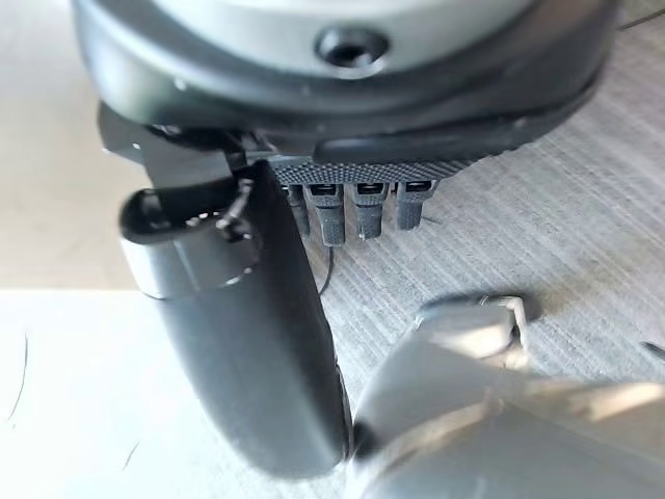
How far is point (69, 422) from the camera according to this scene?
94.0 centimetres

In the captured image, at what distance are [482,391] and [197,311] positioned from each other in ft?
0.55

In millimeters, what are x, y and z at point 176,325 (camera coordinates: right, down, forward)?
(-35, 15, 71)

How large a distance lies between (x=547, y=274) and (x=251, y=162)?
626mm

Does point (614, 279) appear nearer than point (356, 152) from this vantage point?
No

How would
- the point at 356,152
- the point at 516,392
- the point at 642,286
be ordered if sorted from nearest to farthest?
the point at 356,152, the point at 516,392, the point at 642,286

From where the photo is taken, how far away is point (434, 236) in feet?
2.04

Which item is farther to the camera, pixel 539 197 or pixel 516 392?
pixel 539 197

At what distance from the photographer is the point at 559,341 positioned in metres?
0.54

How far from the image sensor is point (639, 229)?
1.663 ft

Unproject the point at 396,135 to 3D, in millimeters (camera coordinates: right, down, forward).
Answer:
(13, -25, 62)

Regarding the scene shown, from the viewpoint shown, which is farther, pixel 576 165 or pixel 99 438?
pixel 99 438

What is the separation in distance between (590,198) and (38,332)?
1560mm

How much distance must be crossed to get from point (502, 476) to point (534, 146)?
2.019ft

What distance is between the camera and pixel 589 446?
95 millimetres

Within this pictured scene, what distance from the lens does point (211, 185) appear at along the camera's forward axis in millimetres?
62

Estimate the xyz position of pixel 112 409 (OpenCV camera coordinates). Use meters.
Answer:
(-0.610, 0.414, 0.866)

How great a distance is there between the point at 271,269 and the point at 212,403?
4.0cm

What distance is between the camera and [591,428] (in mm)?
101

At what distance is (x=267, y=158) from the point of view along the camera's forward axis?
7.0 centimetres

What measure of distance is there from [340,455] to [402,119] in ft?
0.34

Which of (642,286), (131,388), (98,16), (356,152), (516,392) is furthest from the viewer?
(131,388)

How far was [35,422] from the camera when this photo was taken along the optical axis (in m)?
1.01
